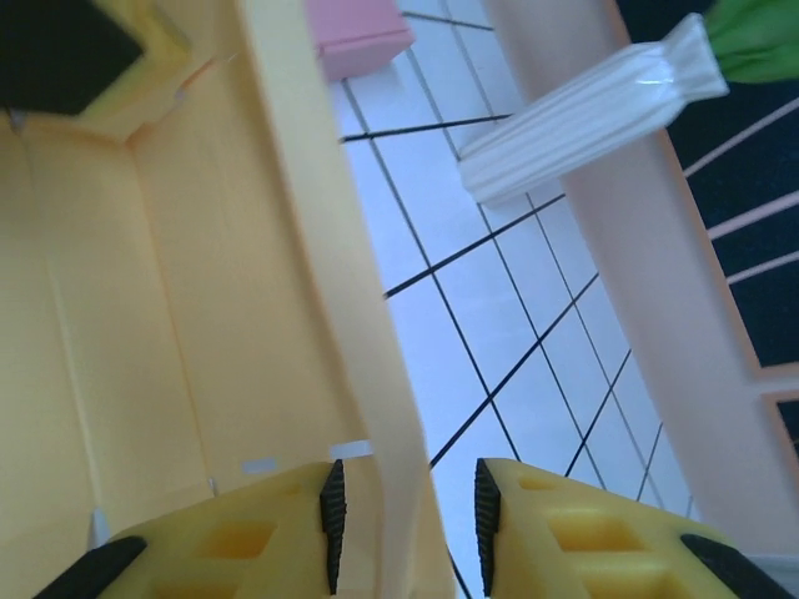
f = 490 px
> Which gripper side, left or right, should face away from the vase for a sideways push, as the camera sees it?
Left
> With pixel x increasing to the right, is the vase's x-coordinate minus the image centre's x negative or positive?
Positive
